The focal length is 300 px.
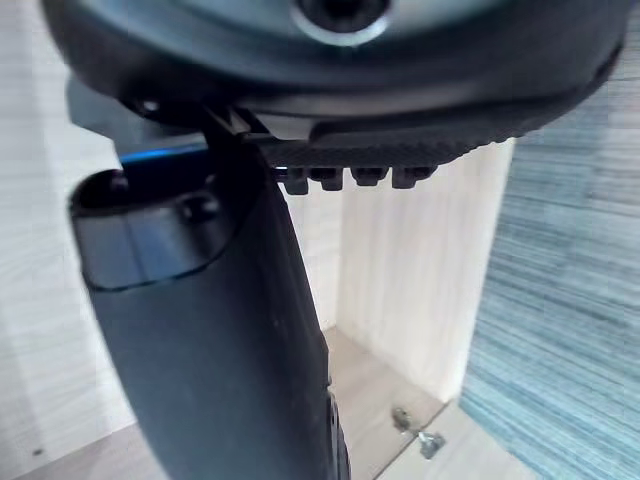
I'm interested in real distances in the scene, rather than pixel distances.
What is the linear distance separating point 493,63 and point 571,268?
24.01 inches

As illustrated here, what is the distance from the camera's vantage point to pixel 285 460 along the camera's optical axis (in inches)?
2.43

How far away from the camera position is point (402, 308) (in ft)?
2.321

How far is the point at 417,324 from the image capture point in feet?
2.252

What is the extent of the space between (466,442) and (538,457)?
0.509 feet

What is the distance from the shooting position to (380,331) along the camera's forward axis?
767mm

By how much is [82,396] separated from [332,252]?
574mm

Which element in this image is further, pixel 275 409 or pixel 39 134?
pixel 39 134

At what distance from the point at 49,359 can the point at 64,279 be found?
12.7cm

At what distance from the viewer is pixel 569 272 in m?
0.516

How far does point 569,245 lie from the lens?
0.510m

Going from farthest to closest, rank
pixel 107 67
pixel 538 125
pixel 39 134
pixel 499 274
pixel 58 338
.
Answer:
pixel 499 274 → pixel 58 338 → pixel 39 134 → pixel 538 125 → pixel 107 67

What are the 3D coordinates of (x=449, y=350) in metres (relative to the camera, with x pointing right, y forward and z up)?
(0.261, 0.641, -0.218)

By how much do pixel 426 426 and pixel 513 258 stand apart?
370mm

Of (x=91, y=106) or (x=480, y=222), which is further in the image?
(x=480, y=222)

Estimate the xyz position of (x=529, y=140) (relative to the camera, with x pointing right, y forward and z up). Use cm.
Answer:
(35.5, 52.7, 18.6)

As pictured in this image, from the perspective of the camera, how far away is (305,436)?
6.4cm

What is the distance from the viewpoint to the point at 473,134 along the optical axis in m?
0.064

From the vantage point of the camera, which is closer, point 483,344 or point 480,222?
point 480,222

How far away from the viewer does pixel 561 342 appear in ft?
1.775

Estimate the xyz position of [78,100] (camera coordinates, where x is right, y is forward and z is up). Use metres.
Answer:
(-0.041, 0.051, 0.025)

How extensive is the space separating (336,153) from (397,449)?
2.059 ft

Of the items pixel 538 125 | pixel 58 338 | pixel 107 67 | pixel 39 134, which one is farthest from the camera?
pixel 58 338
